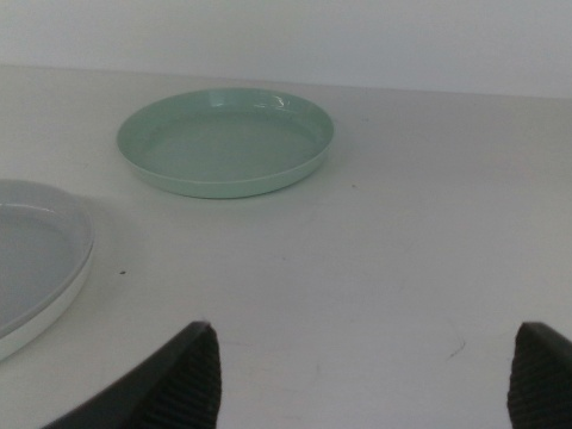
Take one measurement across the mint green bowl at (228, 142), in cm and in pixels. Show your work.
Actual span ≈ 17.5 cm
Edges: (118, 143), (328, 143)
Span in pixels = 328 − 118 = 210 px
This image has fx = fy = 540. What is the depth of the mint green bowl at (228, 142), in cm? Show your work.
Distance = focal length × actual span ÷ span in pixels = 540 × 17.5 ÷ 210 = 45.0 cm
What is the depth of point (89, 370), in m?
0.284
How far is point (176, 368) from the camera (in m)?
0.092
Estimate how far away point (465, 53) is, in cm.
58.7
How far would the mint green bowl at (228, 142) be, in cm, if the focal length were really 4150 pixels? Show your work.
Distance = focal length × actual span ÷ span in pixels = 4150 × 17.5 ÷ 210 = 345.8 cm
